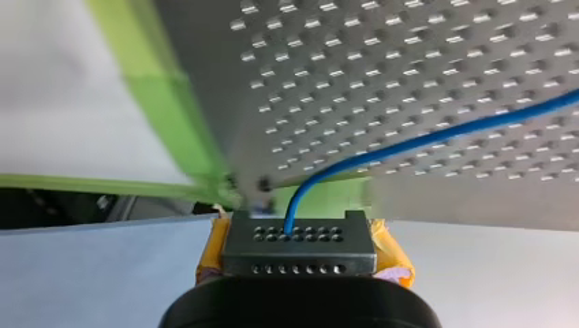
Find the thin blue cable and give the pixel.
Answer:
(425,141)

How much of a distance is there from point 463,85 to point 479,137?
0.05 meters

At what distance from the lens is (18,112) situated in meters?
0.33

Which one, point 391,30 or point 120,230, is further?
point 120,230

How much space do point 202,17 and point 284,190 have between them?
161 mm

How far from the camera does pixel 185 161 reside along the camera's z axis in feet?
1.11

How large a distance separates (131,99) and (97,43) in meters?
0.04

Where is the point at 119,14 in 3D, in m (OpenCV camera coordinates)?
(-0.096, -0.090, 0.231)

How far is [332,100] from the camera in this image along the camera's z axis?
25.5cm

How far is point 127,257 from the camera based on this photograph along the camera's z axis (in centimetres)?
41.2

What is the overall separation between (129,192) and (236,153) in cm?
14.4

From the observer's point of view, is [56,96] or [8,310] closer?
[56,96]

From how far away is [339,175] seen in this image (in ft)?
1.03

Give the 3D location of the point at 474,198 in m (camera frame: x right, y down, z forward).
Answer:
(0.138, 0.018, 0.311)

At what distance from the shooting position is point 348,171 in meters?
0.31

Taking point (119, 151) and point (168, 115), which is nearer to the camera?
point (168, 115)

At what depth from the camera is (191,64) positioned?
25.2cm

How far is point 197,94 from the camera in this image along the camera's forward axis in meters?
0.27

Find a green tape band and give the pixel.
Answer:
(178,115)
